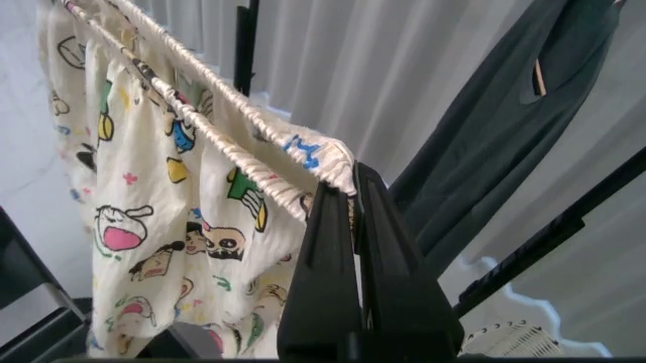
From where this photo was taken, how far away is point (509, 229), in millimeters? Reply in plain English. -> The photo places point (509, 229) at a depth of 1136 mm.
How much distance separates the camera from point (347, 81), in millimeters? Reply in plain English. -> Point (347, 81) has a depth from the camera of 1356 mm.
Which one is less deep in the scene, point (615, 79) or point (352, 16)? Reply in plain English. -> Of point (615, 79) and point (352, 16), the one in front from the camera's view is point (615, 79).
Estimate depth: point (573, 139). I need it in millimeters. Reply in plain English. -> Relative to the camera, point (573, 139) sits at a depth of 913 mm.
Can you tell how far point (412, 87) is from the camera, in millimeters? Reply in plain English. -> The camera sees point (412, 87) at a depth of 1180 mm.
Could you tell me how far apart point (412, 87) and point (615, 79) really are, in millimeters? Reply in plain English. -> The real-world distance between point (412, 87) and point (615, 79) is approximately 561 mm.
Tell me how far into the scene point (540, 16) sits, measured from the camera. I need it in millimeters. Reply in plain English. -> Measured from the camera, point (540, 16) is 370 mm away.
